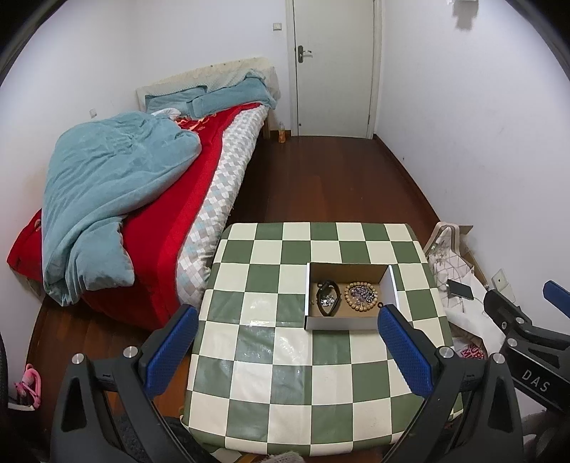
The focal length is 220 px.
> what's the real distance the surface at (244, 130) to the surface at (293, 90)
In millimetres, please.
Somewhere around 1157 mm.
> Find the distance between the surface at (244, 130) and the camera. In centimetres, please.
The surface at (244, 130) sits about 117.9 cm away.
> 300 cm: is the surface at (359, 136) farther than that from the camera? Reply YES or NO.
NO
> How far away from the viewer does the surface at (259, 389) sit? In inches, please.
Depth: 13.3 in.
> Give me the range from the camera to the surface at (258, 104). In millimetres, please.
Approximately 1597 mm.
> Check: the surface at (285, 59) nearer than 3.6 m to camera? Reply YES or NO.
YES
